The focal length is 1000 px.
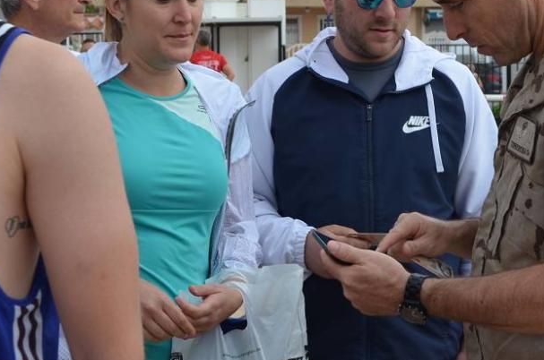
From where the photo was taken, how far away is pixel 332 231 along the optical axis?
308 cm

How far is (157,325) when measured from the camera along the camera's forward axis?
111 inches

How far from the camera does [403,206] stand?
10.6ft

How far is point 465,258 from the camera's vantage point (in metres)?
3.06

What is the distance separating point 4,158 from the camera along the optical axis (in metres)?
1.41

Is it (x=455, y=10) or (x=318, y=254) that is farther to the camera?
(x=318, y=254)

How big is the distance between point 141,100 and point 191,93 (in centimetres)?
20

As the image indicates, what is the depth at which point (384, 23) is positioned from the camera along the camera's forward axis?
331 centimetres

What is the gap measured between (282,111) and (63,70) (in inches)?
76.8

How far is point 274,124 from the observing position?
3.40 m

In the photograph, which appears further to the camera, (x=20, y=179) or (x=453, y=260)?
(x=453, y=260)

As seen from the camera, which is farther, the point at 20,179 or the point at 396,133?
the point at 396,133

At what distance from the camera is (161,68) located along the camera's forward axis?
3.15 m

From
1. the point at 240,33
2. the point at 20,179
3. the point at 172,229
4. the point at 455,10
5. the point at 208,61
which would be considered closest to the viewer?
the point at 20,179

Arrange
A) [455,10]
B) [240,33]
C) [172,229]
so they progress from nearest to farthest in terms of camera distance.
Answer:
[455,10]
[172,229]
[240,33]

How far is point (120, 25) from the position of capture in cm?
327

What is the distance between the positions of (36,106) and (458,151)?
84.2 inches

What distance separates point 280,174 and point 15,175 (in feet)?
6.63

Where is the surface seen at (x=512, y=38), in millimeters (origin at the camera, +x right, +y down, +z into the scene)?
(579, -340, 2373)

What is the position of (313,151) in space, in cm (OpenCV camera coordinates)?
(14, -9, 329)

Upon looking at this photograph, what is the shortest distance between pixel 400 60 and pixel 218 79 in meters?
0.63

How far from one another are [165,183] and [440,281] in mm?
943

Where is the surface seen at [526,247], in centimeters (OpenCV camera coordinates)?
(58, 15, 224)
